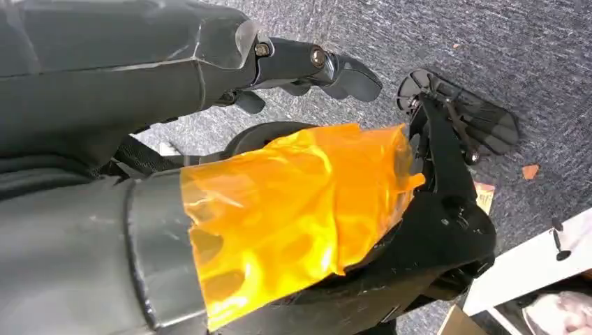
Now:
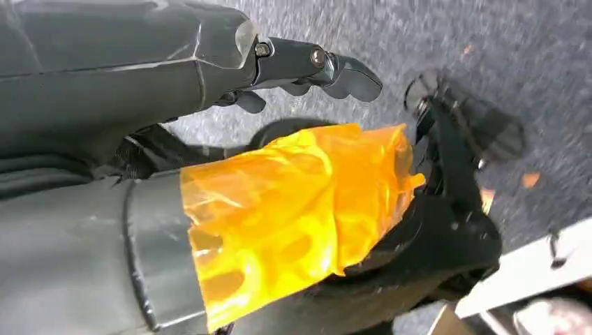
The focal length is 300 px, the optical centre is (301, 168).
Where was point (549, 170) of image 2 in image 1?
[547, 161]
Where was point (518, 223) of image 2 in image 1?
[520, 216]
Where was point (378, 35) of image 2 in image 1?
[367, 37]
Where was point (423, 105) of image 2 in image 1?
[415, 103]
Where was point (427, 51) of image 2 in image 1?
[417, 49]
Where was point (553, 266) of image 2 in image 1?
[559, 259]
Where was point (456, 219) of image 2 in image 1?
[447, 214]
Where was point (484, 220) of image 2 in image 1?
[479, 215]
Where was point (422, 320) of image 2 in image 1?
[432, 321]
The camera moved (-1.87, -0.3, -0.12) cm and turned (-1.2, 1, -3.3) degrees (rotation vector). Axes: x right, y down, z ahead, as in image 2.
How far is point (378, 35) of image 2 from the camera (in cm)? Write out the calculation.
In image 1: (367, 37)
Lens distortion: small
With the camera's turn undone = (367, 37) rotated by (1.2, -1, 3.3) degrees = (370, 34)
Disparity in x = 370 - 378 = -8 px, too small to triangulate
Depth: about 64.5 cm
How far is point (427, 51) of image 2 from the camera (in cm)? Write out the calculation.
In image 1: (417, 49)
Lens distortion: small
With the camera's turn undone = (417, 49) rotated by (1.2, -1, 3.3) degrees = (419, 49)
Disparity in x = 419 - 427 = -8 px, too small to triangulate
Depth: about 59.0 cm
